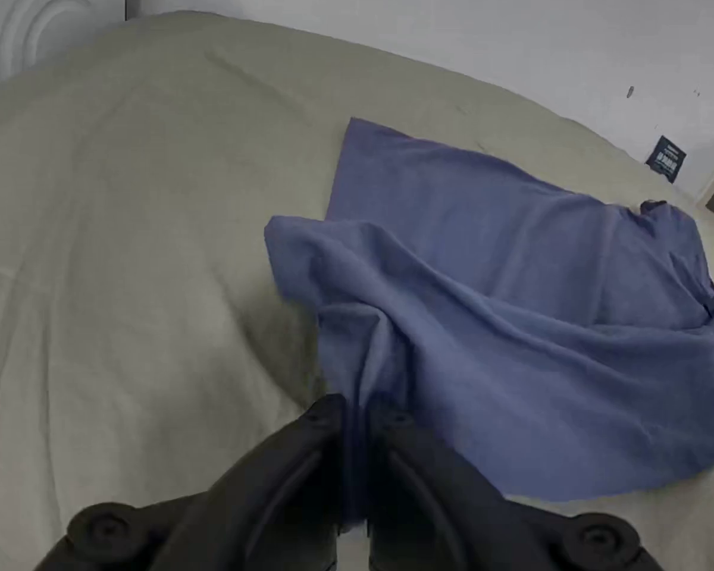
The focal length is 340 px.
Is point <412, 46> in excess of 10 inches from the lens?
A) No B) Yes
B) Yes
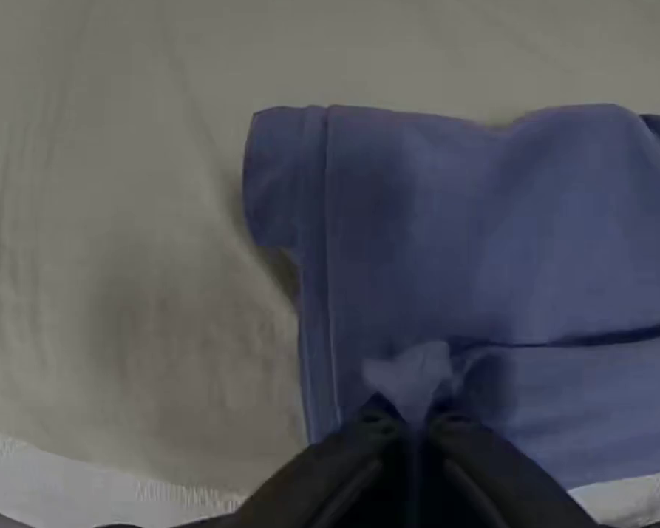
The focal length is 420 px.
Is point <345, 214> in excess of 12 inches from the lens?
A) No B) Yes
A) No
